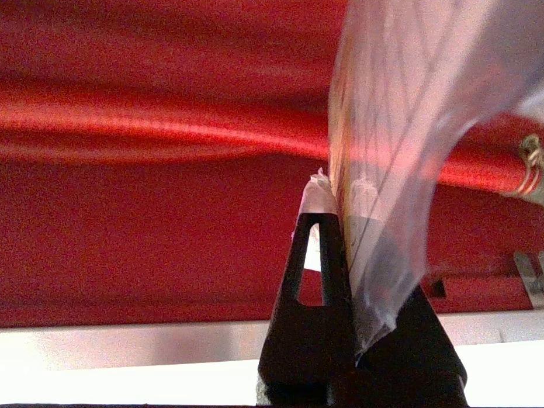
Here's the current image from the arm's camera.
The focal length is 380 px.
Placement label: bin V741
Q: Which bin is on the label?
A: Bin V741
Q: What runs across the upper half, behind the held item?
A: It is a long red hose or tube.
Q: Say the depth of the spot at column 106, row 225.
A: Approx. 25.2 cm.
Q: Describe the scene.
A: A black gripper holds a crinkled, translucent plastic-like item up close to the camera. Behind it is a deep red surface with a red hose or tube running across it. A pale metallic-looking strip and a bright white area lie along the bottom.
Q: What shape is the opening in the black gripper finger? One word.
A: Triangular
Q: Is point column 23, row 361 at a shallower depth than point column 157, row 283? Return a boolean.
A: True
